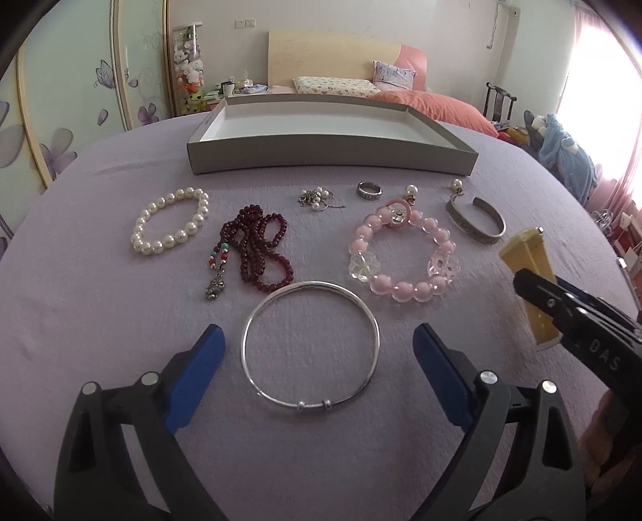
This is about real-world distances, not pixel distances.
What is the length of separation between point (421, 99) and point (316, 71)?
45.55 inches

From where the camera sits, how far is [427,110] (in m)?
0.994

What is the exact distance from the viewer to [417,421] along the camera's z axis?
0.094 m

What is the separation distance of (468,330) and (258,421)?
0.128 m

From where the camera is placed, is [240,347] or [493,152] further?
[493,152]

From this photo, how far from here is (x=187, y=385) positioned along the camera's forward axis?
7.2 centimetres

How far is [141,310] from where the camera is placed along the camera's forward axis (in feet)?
0.387

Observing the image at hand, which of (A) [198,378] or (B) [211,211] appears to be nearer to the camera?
(A) [198,378]

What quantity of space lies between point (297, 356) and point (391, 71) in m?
2.383

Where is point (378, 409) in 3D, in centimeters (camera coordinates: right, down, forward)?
(2.8, 7.0, 9.9)

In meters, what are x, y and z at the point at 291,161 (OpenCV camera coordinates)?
(-0.027, -0.096, 0.222)

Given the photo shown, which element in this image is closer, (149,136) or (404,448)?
(404,448)

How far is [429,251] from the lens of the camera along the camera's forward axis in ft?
0.553

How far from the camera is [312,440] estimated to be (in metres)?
0.088

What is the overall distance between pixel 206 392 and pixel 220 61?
2.353 metres

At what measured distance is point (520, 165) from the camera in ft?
1.226

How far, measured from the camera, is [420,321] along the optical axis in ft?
0.432

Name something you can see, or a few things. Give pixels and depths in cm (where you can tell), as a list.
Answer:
- empty grey tray [329, 158]: 22.6 cm
- silver cuff [476, 223]: 20.0 cm
- pink bead bracelet [401, 257]
- thin silver bangle [311, 347]
- pearl bracelet [171, 227]
- ring [369, 190]
